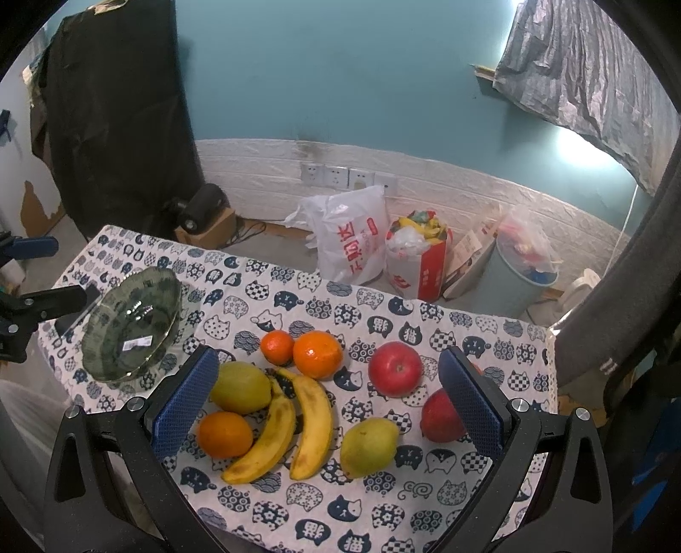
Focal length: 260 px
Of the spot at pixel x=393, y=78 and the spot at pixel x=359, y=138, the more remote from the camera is the spot at pixel x=359, y=138.
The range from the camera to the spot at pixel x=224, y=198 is 106.3 cm.
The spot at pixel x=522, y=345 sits 32.8 cm from the camera.
